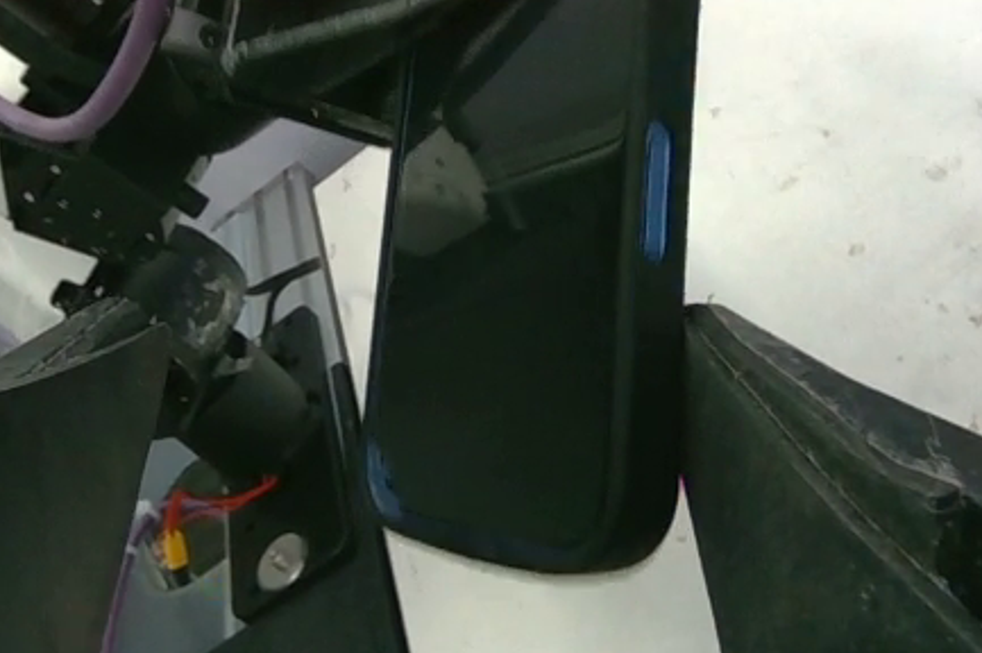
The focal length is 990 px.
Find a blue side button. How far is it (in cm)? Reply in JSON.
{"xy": [656, 191], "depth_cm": 13.7}
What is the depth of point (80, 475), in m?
0.117
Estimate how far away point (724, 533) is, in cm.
12.3
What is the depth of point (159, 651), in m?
0.485
